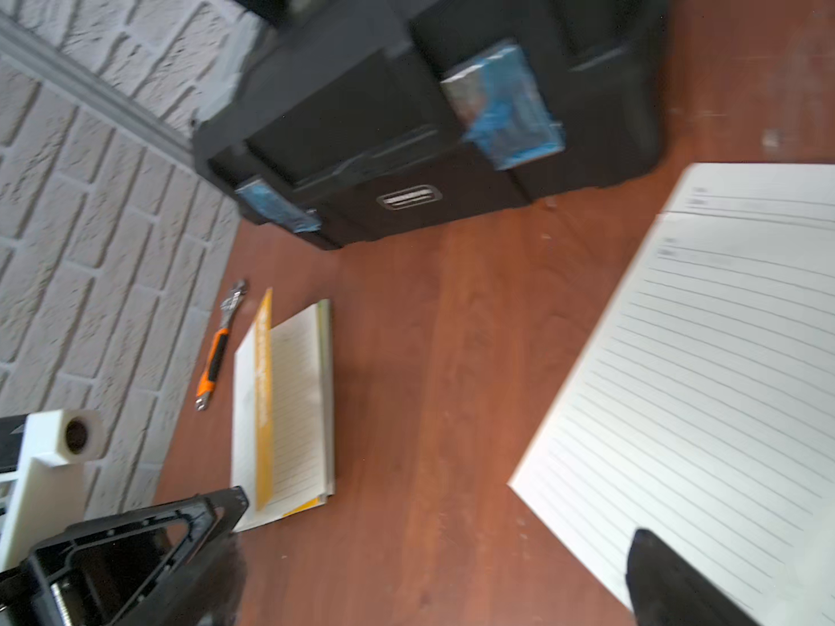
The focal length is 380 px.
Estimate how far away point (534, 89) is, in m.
0.206
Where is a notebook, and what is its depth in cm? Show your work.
Location: (283, 405)
Edge pixels: (280, 323), (283, 517)
Size in pixels = sqrt((283 - 280)^2 + (517 - 323)^2) = 194 px
Physical size ≈ 20.2 cm
Depth = focal length * physical size / size in pixels = 380 * 20.2 / 194 = 39.6 cm
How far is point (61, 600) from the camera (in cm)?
18.8
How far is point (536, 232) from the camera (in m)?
0.314
